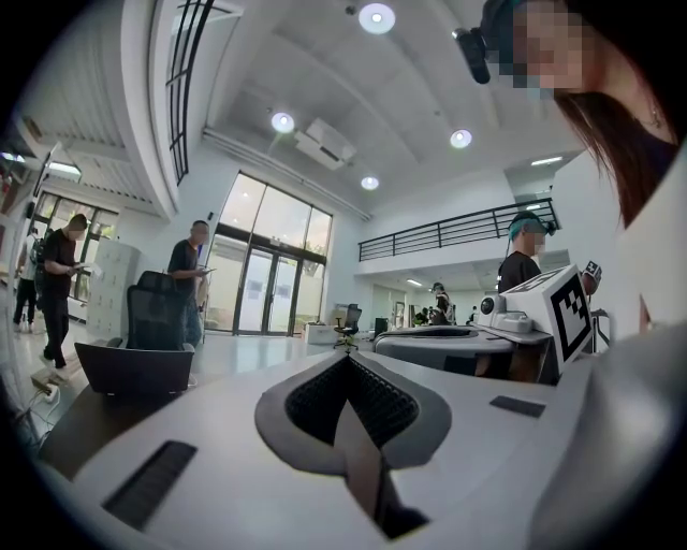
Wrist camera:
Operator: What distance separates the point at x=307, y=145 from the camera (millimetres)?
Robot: 3416 mm
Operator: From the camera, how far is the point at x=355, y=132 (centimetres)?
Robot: 363 cm
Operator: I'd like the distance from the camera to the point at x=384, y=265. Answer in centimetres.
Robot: 496 cm
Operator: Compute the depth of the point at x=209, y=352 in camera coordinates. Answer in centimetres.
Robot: 207 cm
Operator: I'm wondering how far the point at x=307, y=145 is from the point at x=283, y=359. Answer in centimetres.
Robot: 481 cm
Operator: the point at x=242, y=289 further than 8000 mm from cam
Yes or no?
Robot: no
